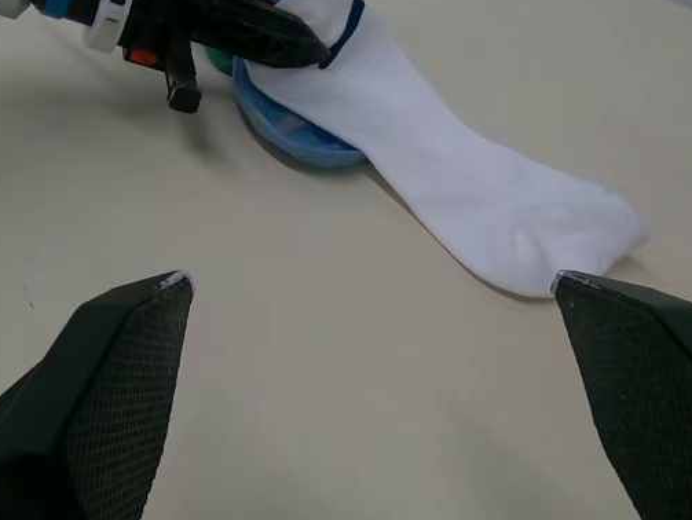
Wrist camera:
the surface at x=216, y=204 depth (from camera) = 25 cm
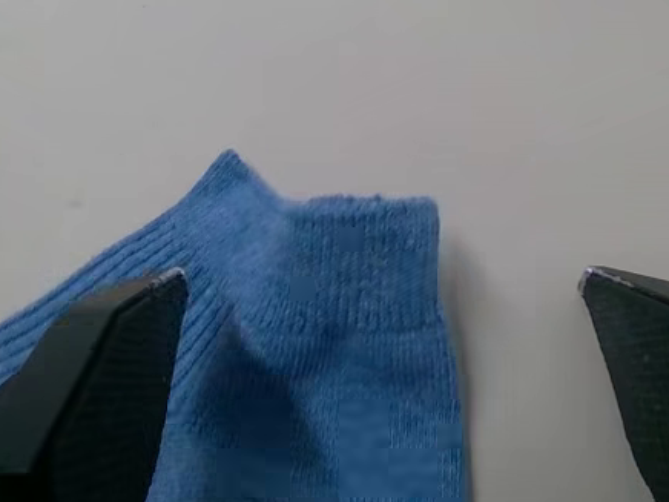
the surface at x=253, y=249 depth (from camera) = 11 cm
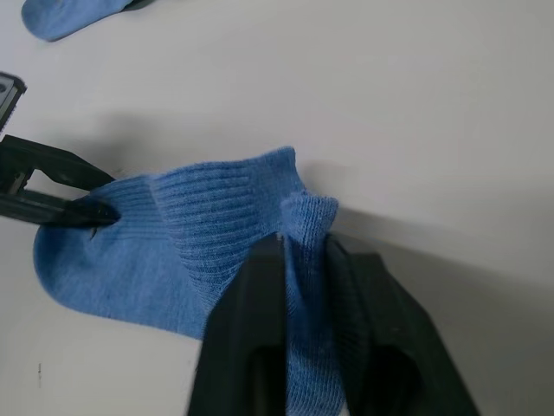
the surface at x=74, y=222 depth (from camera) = 19 cm
